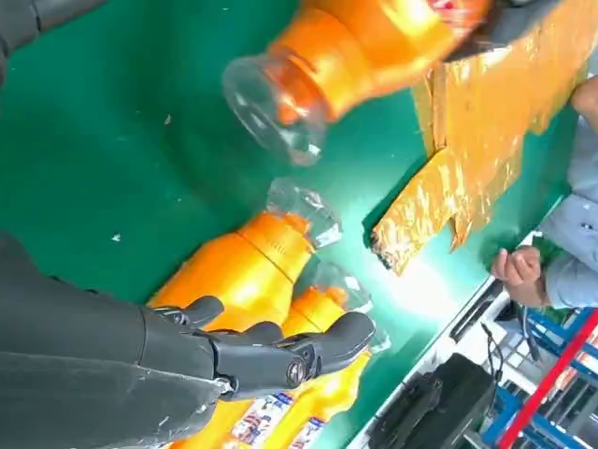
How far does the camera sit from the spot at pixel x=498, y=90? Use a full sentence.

The spot at pixel x=498, y=90 appears at a camera distance of 0.500 metres.

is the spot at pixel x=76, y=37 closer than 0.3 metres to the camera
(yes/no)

Yes

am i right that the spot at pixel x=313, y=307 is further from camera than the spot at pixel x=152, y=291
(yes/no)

Yes

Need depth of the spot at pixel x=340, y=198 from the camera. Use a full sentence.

The image puts the spot at pixel x=340, y=198 at a depth of 0.392 metres.

